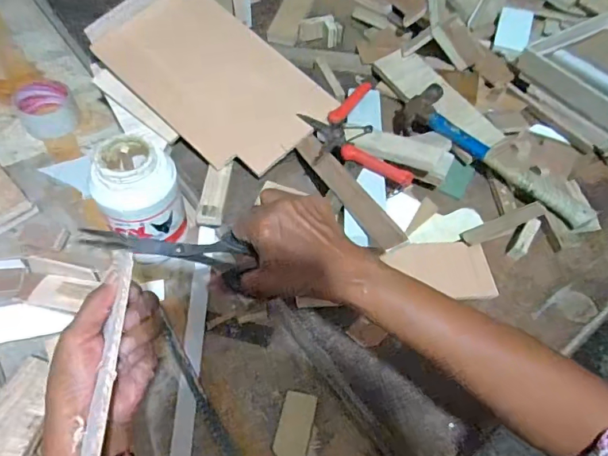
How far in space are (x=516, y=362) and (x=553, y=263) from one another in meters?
0.315

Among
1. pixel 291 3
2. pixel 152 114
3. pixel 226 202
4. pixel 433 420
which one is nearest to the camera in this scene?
pixel 433 420

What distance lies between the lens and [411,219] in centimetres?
57.6

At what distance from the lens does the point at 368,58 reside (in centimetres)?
78.7

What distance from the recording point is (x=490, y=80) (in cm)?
77.5

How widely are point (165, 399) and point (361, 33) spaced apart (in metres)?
0.703

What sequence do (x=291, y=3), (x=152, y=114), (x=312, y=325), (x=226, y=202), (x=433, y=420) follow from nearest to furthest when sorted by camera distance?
(x=433, y=420) → (x=312, y=325) → (x=226, y=202) → (x=152, y=114) → (x=291, y=3)

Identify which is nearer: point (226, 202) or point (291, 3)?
point (226, 202)

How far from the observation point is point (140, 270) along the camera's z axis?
1.918ft

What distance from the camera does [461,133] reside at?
638 mm

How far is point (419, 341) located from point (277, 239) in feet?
0.421

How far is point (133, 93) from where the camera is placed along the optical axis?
65.7cm

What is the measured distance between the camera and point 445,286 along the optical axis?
575 millimetres

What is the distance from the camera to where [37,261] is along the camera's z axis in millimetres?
566

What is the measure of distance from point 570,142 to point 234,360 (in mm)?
609

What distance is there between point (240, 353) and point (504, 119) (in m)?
0.527

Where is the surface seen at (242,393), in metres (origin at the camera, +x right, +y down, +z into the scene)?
(-0.070, 0.188, 0.515)

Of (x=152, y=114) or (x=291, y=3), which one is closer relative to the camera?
(x=152, y=114)

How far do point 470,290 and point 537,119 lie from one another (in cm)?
35.1

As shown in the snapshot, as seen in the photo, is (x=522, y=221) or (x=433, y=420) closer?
(x=433, y=420)

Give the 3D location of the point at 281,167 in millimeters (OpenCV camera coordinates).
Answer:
(-32, -86, 646)

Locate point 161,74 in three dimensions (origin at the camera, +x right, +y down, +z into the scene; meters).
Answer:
(-0.207, -0.222, 0.657)

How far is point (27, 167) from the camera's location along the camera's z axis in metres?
0.675
